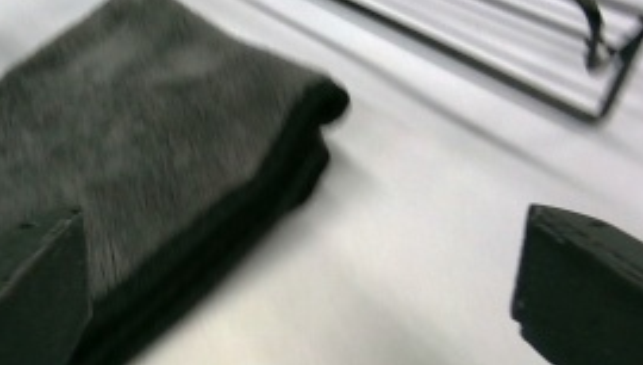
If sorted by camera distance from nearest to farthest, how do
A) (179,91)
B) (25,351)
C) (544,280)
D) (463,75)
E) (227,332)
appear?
(25,351), (544,280), (227,332), (179,91), (463,75)

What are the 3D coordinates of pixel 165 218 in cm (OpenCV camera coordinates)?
(-5.1, 1.2, 16.3)

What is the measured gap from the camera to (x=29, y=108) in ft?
0.692

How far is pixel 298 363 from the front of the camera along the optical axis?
0.151 metres

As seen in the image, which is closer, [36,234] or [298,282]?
[36,234]

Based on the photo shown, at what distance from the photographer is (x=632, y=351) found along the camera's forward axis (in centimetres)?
7.6

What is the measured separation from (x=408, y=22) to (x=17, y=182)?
180 millimetres

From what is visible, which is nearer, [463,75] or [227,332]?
[227,332]

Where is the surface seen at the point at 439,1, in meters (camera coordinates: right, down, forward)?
(0.053, -0.084, 0.250)

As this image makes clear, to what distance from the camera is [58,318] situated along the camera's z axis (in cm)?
7.9

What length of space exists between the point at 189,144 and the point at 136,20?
0.298ft

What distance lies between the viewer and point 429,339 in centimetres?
15.2

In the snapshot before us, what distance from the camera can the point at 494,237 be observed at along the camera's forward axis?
0.561 feet

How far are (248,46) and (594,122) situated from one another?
12.9 centimetres

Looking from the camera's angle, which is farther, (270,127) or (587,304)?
(270,127)

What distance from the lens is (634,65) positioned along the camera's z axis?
21.1 cm

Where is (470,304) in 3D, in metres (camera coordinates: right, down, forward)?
(0.043, 0.036, 0.158)

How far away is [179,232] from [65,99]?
98mm

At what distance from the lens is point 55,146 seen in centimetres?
19.3

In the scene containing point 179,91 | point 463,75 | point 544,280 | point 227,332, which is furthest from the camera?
point 463,75

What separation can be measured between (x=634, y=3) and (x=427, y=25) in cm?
8.2

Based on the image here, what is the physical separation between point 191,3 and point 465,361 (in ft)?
0.732

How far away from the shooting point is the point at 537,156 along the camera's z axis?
18.9 centimetres
